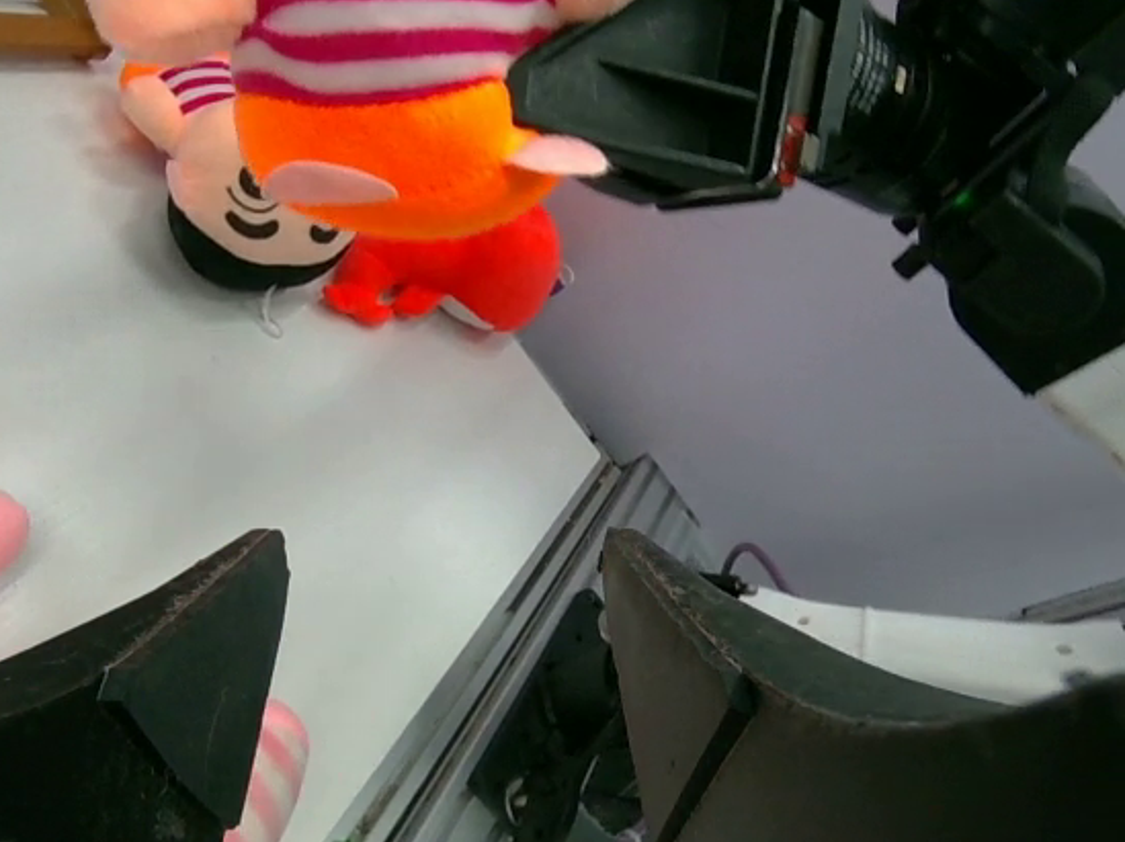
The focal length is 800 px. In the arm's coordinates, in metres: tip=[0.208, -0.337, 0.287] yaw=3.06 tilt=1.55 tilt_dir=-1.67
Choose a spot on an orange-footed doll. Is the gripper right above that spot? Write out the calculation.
Orange-footed doll: at (371, 56)
Going straight down, the gripper lands at: (6, 820)
Offset right in the image ≈ -0.040 m, ignoring height (the point only appears right of the landing spot because of the viewpoint)
Offset up in the image ≈ 0.106 m
Image right, in the arm's axes = (cos(yaw), sin(yaw)) = (cos(3.06), sin(3.06)) = (-0.997, 0.082)
Image up, in the arm's axes = (-sin(yaw), cos(yaw)) = (-0.082, -0.997)
Move = offset right · image right + offset up · image up = -0.040 · (-0.997, 0.082) + 0.106 · (-0.082, -0.997) = (0.031, -0.109) m
Goal = tip + move = (0.208, -0.337) + (0.031, -0.109) = (0.239, -0.446) m
Length of the move = √(0.031² + (-0.109)²) = 0.113 m
Lined up (within 0.02 m)? 0.113 ≥ 0.02, so no
